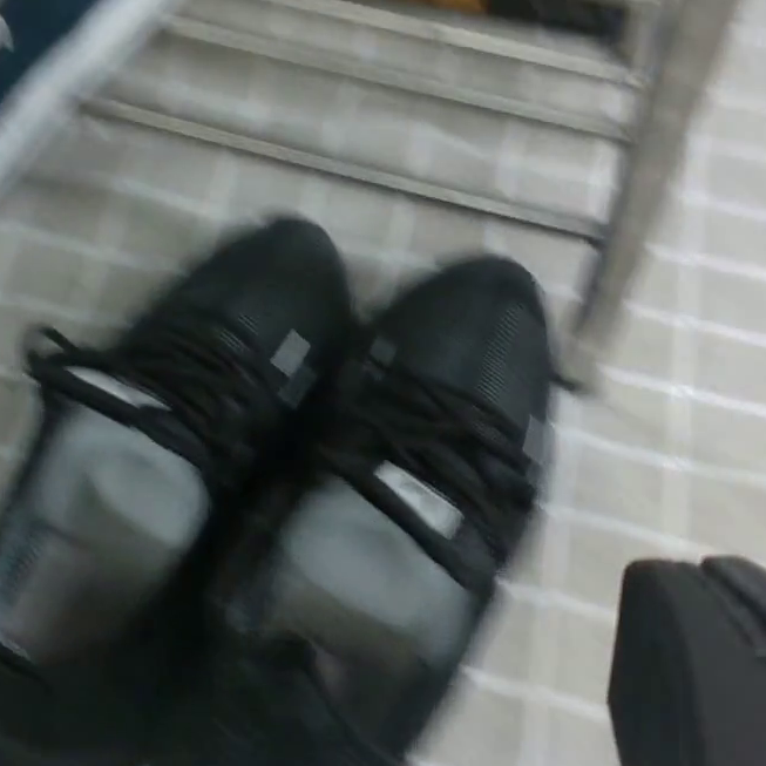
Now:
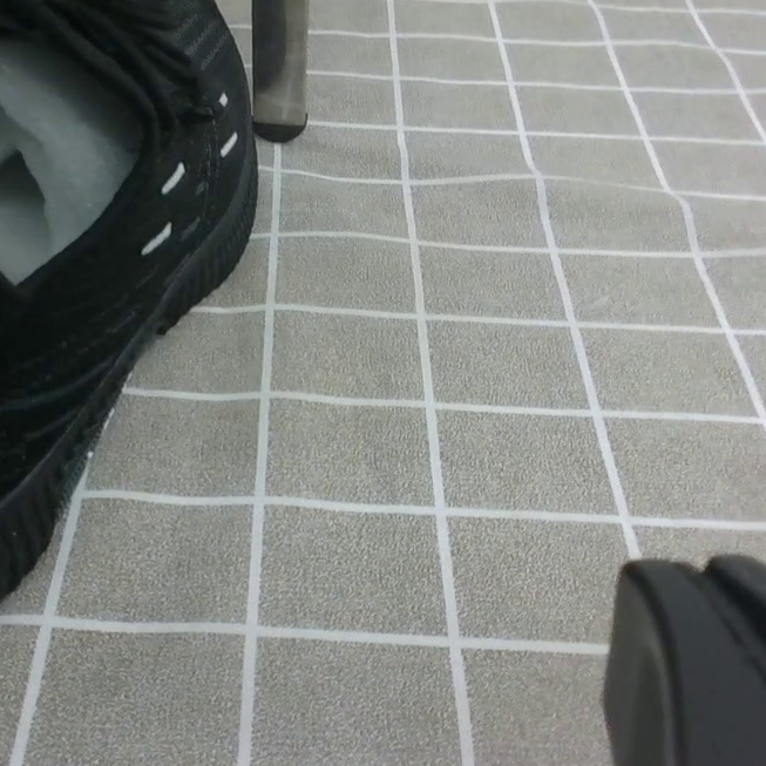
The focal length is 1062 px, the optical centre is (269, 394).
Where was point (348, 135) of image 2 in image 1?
[645, 399]
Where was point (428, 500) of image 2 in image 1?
out of view
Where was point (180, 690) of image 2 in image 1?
out of view
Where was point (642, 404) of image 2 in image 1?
out of view
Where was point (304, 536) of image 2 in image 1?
out of view
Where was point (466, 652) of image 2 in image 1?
out of view
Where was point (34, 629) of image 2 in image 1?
out of view
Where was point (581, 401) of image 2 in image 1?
out of view
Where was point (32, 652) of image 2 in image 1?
out of view
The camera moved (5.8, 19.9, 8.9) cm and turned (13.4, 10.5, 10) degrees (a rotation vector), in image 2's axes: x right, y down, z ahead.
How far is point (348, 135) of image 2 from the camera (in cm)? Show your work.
In image 1: (645, 399)
Lens distortion: small
Corrected for the turn = (645, 399) rotated by (-13.4, -10.5, -10) degrees = (460, 597)
Shift in y = 597 - 135 = 462 px
Pixels from centre = 597 - 394 = 203 px
Depth = (focal length · move down - pixels from centre · move ahead) / shift = (1062 · 19.9 - 203 · 8.9) / 462 = (21133.8 - 1806.7) / 462 = 19327.1 / 462 = 41.8 cm
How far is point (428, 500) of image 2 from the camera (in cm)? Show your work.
In image 1: out of view, so can't triangulate
Estimated depth ≈ 28.5 cm
